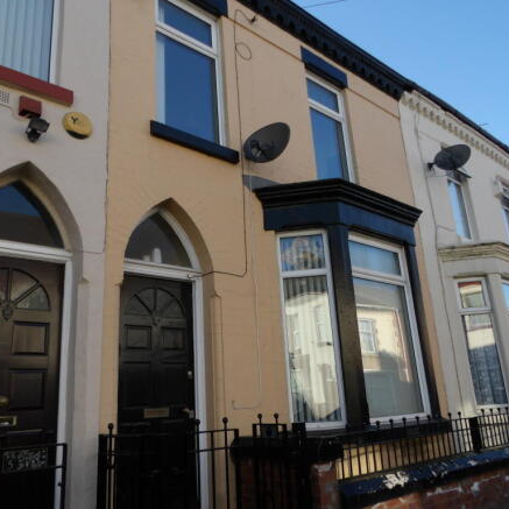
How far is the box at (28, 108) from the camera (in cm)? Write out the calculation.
Edge pixels: (18, 106), (42, 106)
Physical size ≈ 19.4 cm
Apparent size = 42 - 18 = 24 px
Focal length ≈ 470 px
Depth = focal length * physical size / apparent size = 470 * 19.4 / 24 = 379.9 cm
